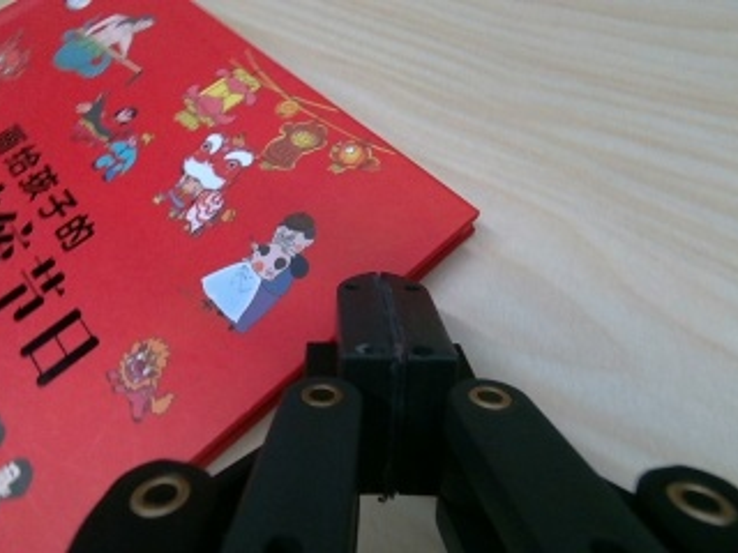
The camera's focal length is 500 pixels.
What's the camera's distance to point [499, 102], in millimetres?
Roughly 148 mm.
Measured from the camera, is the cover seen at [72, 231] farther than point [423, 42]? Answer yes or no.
No.
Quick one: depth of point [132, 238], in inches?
Roughly 4.5 in.
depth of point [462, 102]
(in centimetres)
Roughly 14.9 cm.
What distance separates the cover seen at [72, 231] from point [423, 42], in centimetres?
Roughly 11.9 cm.
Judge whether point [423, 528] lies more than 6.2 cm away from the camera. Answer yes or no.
Yes.
